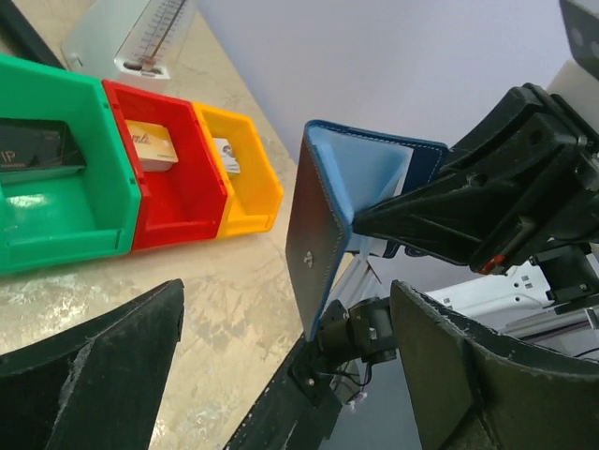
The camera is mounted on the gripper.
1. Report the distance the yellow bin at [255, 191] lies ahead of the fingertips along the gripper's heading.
Roughly 34.8 centimetres.
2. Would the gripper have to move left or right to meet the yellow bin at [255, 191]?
For the yellow bin at [255, 191], it's left.
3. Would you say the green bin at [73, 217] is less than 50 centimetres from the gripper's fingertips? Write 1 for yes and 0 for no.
1
